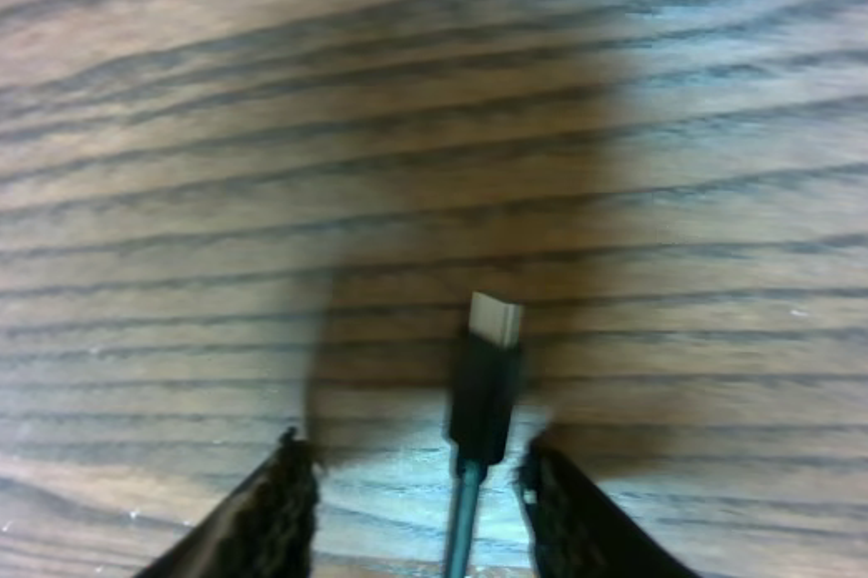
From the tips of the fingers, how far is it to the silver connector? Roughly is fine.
3 cm
